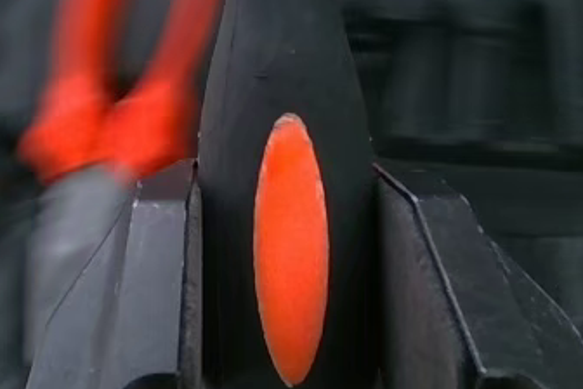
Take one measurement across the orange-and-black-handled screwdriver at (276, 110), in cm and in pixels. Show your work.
True size: about 2.0 cm
Edges: (203, 112), (363, 108)
Apparent size = sqrt((363 - 203)^2 + (112 - 108)^2) = 160 px
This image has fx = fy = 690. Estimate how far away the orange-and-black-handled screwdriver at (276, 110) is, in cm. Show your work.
Distance = focal length * true size / apparent size = 690 * 2.0 / 160 = 8.6 cm
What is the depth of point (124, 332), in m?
0.06
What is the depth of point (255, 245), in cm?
7.7
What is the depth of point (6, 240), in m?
0.20
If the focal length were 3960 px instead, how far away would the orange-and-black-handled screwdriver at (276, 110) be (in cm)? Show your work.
Distance = focal length * true size / apparent size = 3960 * 2.0 / 160 = 49.5 cm
